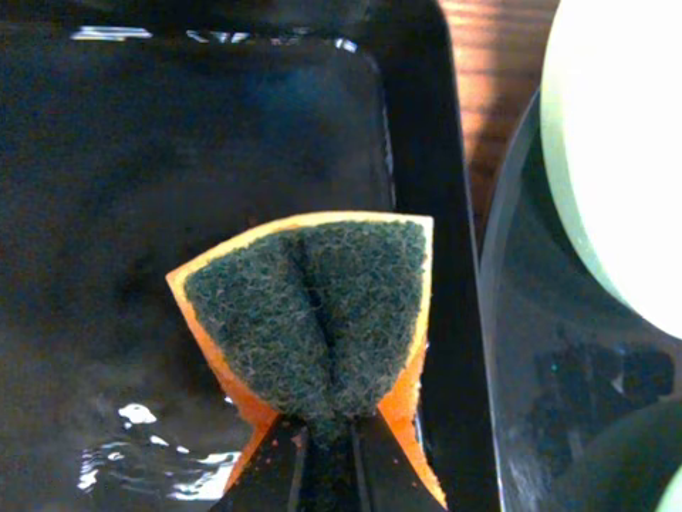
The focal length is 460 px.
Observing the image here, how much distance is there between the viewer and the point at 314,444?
0.259ft

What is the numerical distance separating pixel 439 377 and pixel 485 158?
9.2cm

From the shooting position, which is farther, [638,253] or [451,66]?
[638,253]

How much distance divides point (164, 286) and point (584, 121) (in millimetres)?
161

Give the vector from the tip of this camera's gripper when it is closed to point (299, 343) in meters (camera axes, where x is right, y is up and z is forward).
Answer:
(-0.004, 0.018, -0.013)

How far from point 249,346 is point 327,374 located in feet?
0.05

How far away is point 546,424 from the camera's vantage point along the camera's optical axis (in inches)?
7.40

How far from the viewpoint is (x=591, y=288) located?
20.1 cm

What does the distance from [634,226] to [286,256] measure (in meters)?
0.18

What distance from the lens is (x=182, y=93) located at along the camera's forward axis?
155mm

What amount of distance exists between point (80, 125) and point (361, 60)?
10.2 cm

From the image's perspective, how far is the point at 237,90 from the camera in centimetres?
16.1

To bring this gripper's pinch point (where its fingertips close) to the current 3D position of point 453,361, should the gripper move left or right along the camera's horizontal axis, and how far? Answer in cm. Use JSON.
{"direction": "right", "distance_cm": 4.1}

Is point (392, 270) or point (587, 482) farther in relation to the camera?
point (587, 482)

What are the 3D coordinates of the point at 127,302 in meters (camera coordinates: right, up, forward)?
(-0.069, -0.015, 0.145)

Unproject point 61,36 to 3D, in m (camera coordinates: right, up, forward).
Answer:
(-0.090, 0.071, 0.144)

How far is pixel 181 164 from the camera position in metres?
0.15

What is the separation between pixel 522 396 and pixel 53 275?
17.5 centimetres

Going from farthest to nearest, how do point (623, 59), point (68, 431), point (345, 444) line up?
point (623, 59) > point (68, 431) > point (345, 444)

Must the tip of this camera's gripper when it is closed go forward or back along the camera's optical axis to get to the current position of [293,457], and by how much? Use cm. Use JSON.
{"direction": "back", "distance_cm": 2.9}

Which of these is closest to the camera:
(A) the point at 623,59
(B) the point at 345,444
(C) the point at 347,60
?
(B) the point at 345,444

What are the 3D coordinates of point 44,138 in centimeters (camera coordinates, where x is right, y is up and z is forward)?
(-9.3, 3.7, 14.1)

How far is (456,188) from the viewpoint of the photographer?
0.14 meters

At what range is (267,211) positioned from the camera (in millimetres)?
161

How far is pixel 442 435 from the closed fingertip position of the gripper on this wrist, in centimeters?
8.2

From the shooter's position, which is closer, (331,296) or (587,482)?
(331,296)

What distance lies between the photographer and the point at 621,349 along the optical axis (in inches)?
8.03
